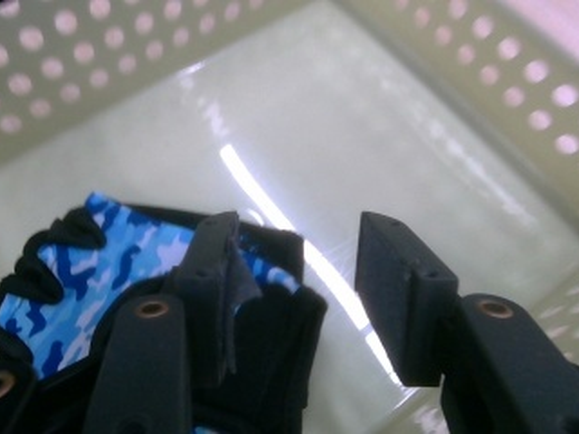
Q: Estimate depth: the basket walls at (60, 109).
Options: 8.3 centimeters | 18.1 centimeters | 1.8 centimeters | 3.9 centimeters
A: 18.1 centimeters
Q: Give me the depth of the glove at (104, 263).
Options: 14.8 centimeters | 30.6 centimeters | 131.0 centimeters | 63.3 centimeters
A: 14.8 centimeters
Q: Can you estimate how far the glove at (104, 263) is from the basket walls at (60, 109)?
Options: 2.4 centimeters | 4.5 centimeters | 8.6 centimeters | 1.2 centimeters
A: 8.6 centimeters
Q: how far away is point (190, 96) from the camera in this shot
Options: 31.1 centimeters | 20.2 centimeters
A: 20.2 centimeters
Q: Estimate depth: point (523, 243).
Options: 9.2 centimeters | 17.9 centimeters
A: 17.9 centimeters
Q: Is point (170, 29) or is point (371, 55) the farther one from the camera?
Options: point (371, 55) | point (170, 29)
A: point (371, 55)
Q: What's the range from the camera to point (259, 75)?
Options: 11.2 centimeters | 20.8 centimeters | 38.6 centimeters
A: 20.8 centimeters
Q: Find the real distance, not the image one, between point (170, 29) and point (429, 129).
Options: 13.5 centimeters | 20.3 centimeters
A: 13.5 centimeters
